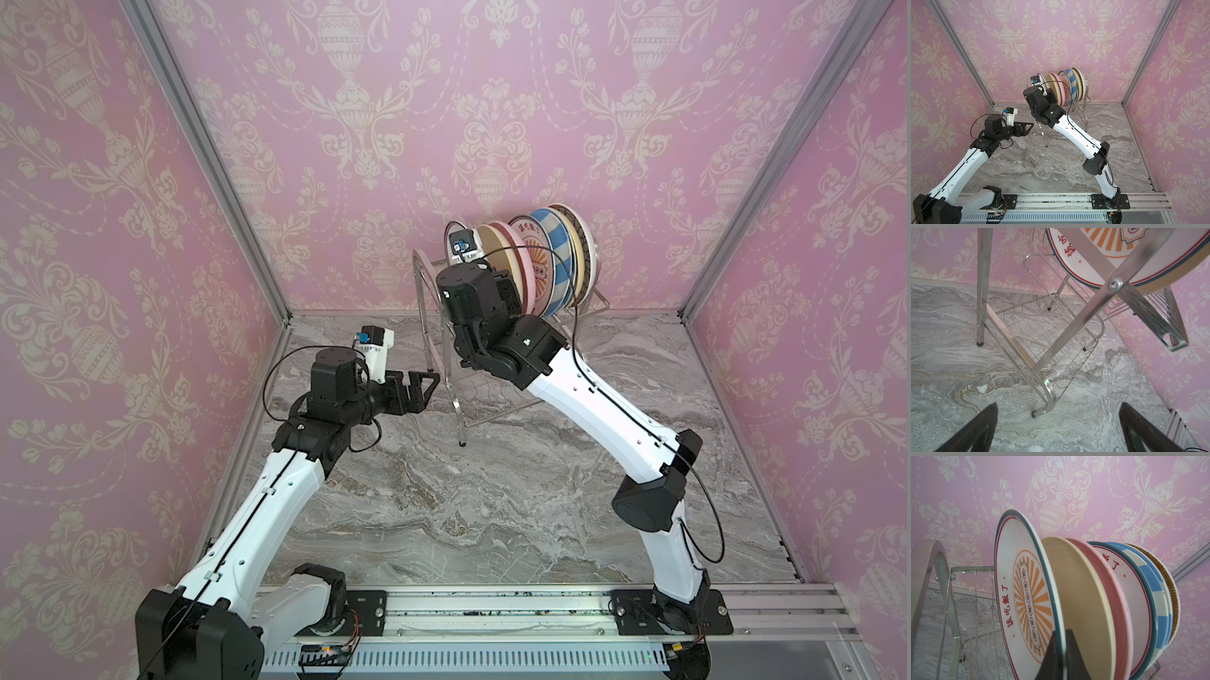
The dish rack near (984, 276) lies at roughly 20 cm from the camera.
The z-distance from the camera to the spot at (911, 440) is 21 cm.
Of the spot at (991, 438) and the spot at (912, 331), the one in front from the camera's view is the spot at (991, 438).
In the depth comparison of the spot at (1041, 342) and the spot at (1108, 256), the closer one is the spot at (1108, 256).
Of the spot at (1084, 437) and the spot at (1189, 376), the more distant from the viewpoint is the spot at (1189, 376).
